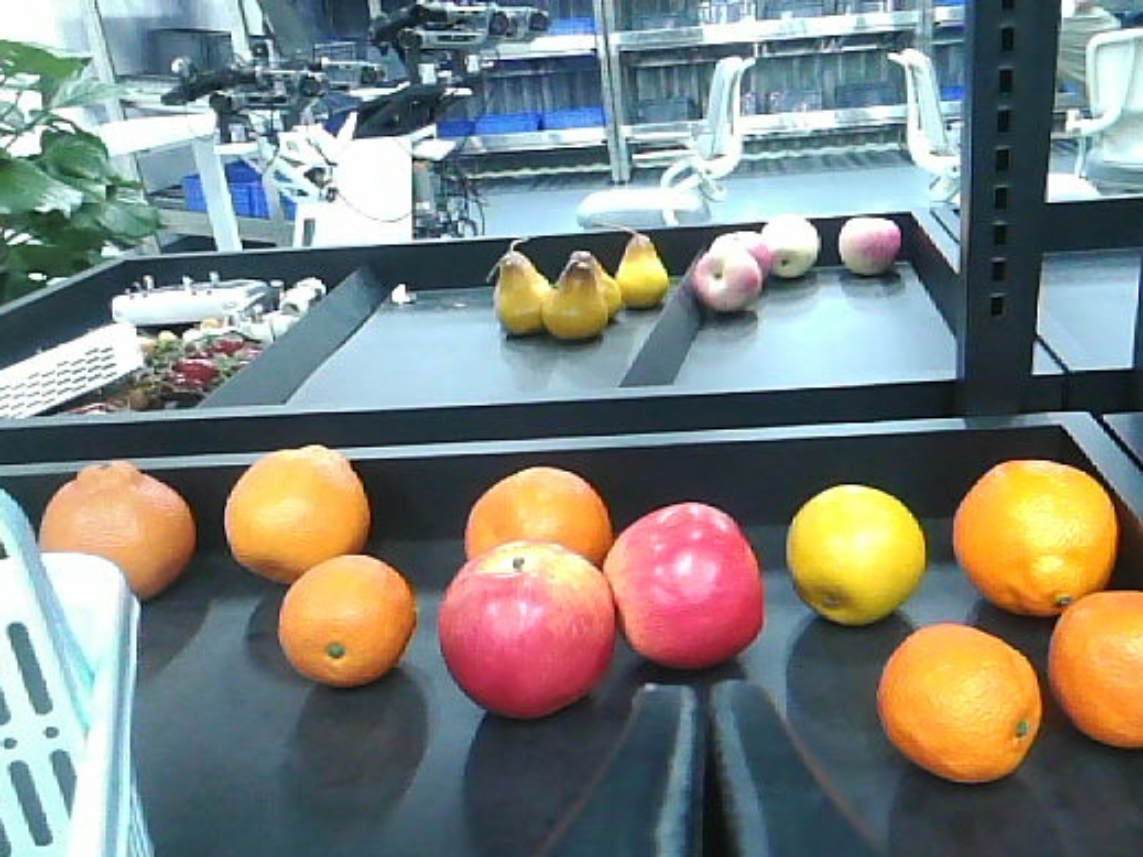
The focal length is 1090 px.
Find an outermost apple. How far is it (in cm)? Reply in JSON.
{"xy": [529, 606], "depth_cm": 57.3}
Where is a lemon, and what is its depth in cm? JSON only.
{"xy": [857, 551], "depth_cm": 63.8}
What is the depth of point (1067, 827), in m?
0.501
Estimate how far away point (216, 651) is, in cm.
70.8
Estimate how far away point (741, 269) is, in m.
1.323
